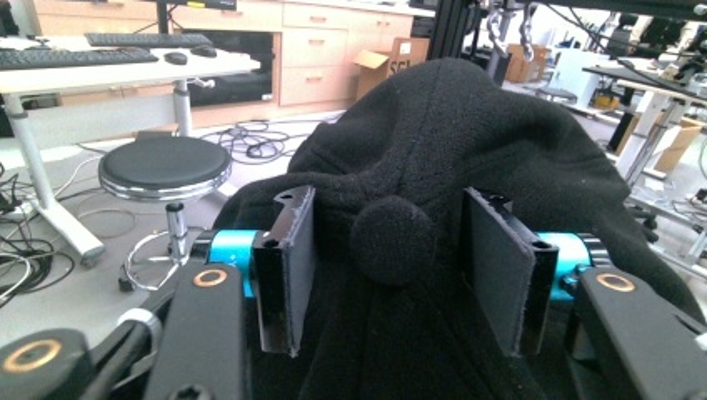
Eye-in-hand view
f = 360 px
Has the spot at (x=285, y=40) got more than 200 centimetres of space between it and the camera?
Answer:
yes
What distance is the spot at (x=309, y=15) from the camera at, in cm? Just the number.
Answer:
241.2
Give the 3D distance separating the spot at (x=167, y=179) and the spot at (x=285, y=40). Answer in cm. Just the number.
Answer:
184.8
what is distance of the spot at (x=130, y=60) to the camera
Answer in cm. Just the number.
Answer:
113.1
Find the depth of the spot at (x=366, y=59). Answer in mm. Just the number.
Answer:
2702
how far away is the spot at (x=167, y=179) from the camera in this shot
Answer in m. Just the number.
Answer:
0.851
